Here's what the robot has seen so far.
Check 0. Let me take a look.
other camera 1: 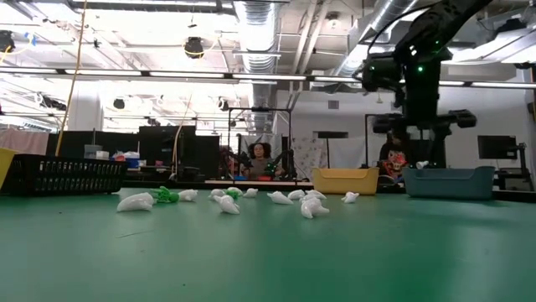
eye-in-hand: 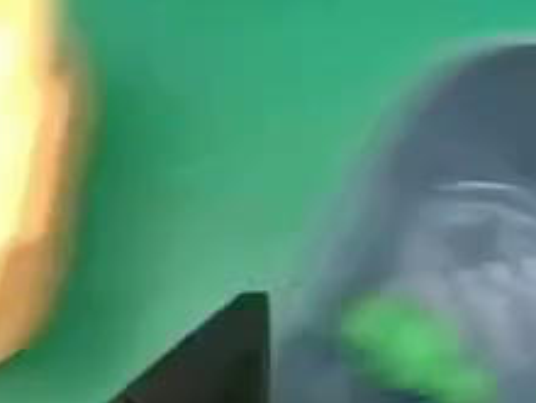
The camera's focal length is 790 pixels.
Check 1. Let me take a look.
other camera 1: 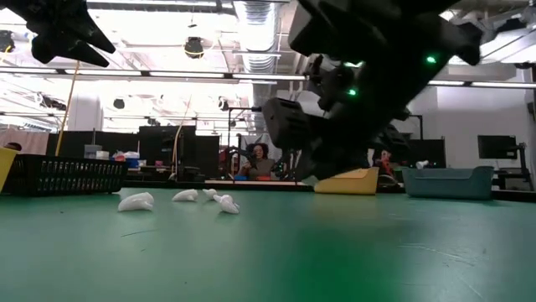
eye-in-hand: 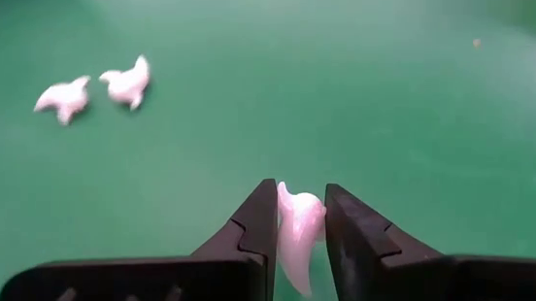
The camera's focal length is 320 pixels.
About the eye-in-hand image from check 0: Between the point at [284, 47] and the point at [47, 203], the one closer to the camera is the point at [47, 203].
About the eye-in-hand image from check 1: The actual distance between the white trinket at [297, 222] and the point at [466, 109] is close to 5.1 in.
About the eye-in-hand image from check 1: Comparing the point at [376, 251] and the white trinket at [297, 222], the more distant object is the white trinket at [297, 222].
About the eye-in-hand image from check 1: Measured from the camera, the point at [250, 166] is 6.2 in away.
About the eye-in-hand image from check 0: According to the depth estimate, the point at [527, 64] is 6.2 in from the camera.
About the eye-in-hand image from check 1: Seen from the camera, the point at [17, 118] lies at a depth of 7.2 in.
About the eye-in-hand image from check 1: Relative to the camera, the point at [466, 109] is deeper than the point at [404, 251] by 4.2 in.
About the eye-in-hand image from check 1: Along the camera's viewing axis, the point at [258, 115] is 6.9 in out.
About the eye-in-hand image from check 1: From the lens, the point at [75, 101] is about 7.2 in away.
